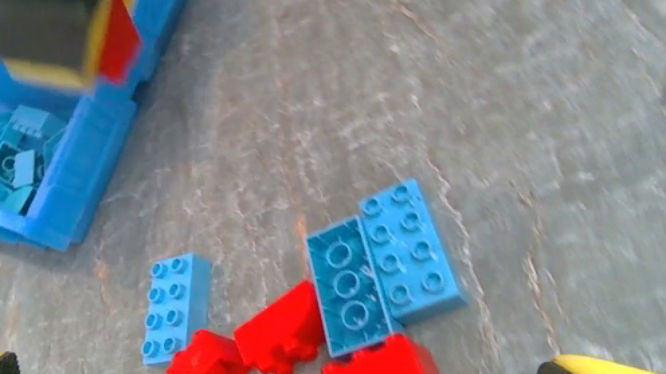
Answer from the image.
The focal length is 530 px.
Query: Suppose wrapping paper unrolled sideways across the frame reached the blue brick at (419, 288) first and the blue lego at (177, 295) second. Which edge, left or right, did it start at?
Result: right
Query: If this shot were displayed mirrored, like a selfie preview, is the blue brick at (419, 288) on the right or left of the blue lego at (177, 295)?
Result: left
